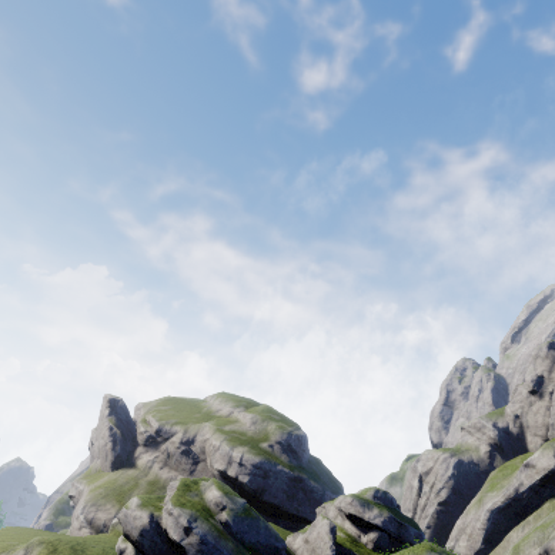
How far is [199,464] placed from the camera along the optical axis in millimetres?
64531

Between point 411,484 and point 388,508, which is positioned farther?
point 411,484

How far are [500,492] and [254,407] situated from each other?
127 ft

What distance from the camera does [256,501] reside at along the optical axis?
5734cm

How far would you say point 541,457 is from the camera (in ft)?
200

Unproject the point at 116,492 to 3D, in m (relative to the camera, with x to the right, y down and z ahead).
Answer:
(-21.33, 29.44, 61.78)

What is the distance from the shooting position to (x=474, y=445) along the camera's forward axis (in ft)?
241

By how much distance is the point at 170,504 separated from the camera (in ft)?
120

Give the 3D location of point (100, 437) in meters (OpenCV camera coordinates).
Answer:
(-27.13, 25.47, 72.03)

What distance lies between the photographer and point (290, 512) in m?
57.9

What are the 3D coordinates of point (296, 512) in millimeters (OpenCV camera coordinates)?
(2603, 30888, 57801)

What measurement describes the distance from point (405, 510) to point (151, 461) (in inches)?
1602

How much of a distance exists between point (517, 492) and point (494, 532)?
6.19 meters

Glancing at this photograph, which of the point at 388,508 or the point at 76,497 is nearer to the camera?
the point at 388,508

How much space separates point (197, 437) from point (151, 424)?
29.1 ft

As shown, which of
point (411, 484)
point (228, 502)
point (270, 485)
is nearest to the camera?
point (228, 502)

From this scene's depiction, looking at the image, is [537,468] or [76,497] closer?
[537,468]

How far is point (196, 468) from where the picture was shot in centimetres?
6429

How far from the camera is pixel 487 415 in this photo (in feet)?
250

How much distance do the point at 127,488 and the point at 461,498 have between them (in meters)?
48.7

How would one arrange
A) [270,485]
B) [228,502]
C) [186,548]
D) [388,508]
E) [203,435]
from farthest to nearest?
[203,435]
[270,485]
[388,508]
[228,502]
[186,548]

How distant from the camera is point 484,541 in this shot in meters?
57.2

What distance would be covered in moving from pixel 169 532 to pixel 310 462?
3774 cm
